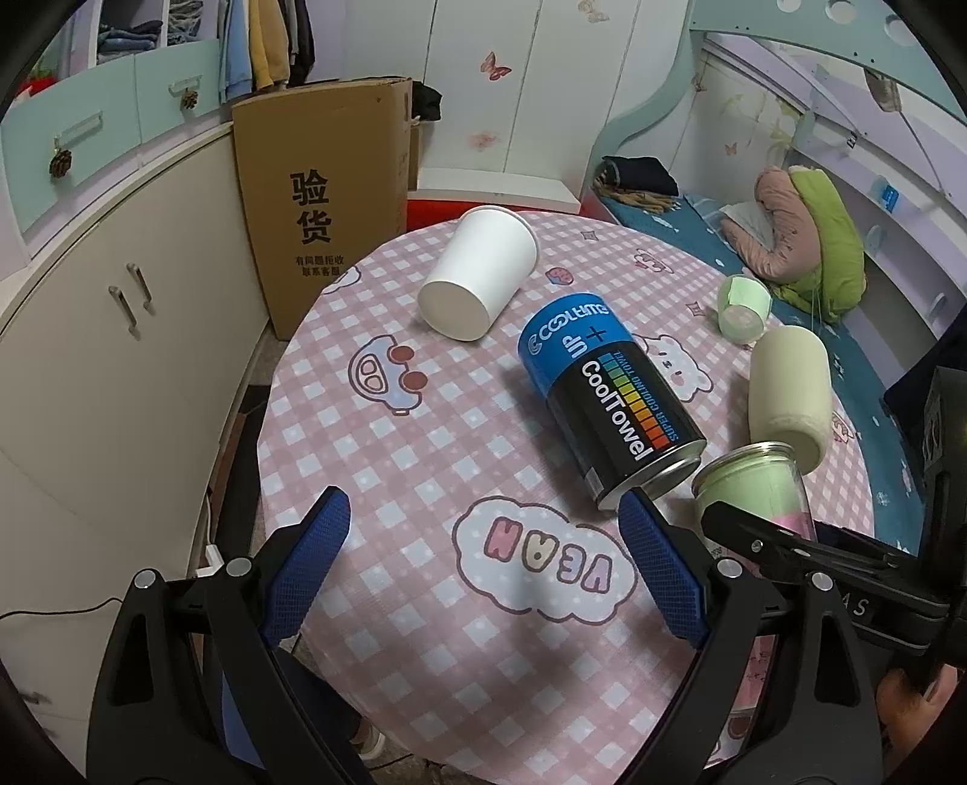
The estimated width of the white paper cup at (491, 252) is 2 inches.
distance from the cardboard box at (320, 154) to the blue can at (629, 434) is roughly 36 inches
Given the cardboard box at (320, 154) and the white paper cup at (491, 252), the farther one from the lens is the cardboard box.
